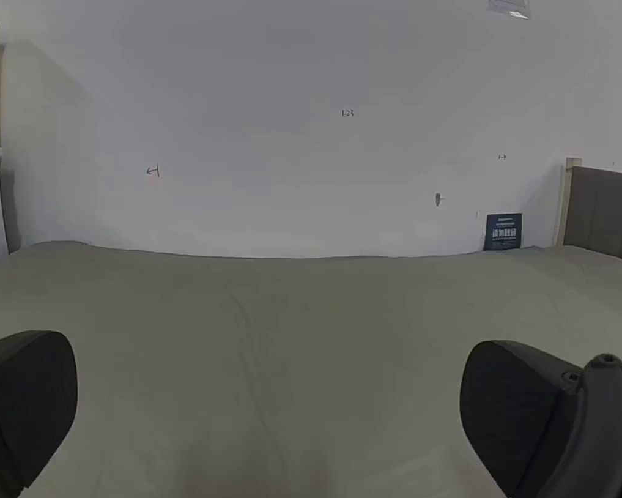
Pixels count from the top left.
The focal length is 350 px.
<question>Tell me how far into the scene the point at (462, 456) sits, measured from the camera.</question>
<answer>Approx. 382 mm</answer>
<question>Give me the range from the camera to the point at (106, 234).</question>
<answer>Approx. 1098 mm</answer>
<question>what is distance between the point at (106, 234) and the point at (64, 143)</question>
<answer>Approx. 369 mm</answer>
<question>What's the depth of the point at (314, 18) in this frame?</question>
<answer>Approx. 939 mm</answer>
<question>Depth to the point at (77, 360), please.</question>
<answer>Approx. 489 mm</answer>
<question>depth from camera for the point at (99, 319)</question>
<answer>Approx. 624 mm</answer>
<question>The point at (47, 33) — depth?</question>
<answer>Approx. 840 mm</answer>
